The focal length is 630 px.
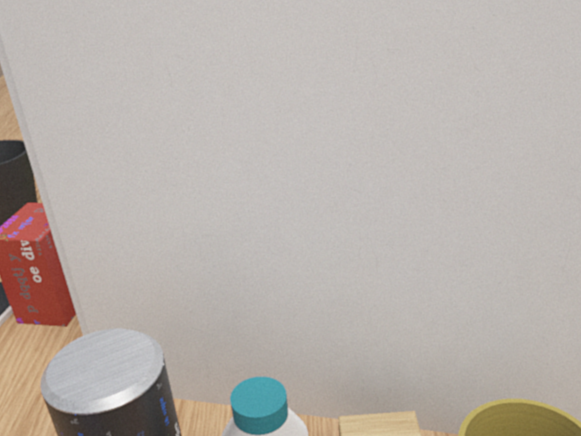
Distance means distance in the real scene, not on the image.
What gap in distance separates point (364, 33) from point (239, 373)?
253 millimetres

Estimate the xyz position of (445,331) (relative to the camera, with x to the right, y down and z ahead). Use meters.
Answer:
(0.096, 0.070, 0.391)

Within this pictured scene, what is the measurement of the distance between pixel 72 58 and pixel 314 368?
0.250 m

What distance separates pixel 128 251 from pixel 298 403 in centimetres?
16.2

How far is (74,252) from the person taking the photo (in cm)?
42.9

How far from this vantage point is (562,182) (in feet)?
1.082

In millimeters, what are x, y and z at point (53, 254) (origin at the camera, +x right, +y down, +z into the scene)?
(-207, 32, 544)

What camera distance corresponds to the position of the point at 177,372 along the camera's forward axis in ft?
1.519

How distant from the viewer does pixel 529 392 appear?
0.399 meters

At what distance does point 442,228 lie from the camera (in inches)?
14.08

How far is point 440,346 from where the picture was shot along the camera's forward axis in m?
0.397

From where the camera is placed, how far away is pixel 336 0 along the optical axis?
0.312 meters

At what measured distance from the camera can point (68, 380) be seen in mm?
323

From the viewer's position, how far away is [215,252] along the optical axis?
1.317ft

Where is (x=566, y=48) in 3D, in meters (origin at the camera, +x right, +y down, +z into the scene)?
(0.127, -0.078, 0.299)
